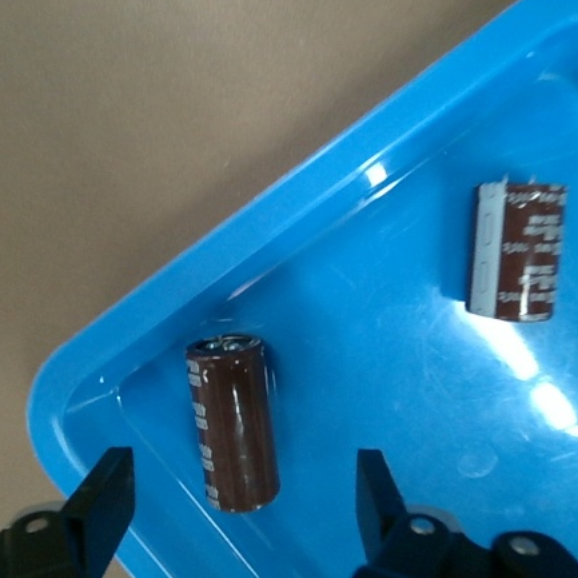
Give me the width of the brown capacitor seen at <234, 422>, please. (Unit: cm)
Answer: About 2.7 cm
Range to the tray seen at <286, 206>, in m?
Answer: About 0.167 m
